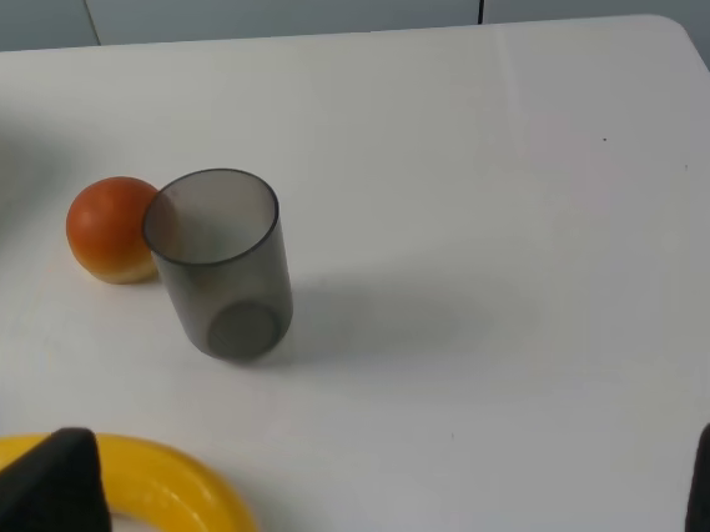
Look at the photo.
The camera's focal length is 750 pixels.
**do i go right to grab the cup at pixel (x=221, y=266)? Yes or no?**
no

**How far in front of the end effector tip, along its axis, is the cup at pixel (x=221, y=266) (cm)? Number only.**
23.9

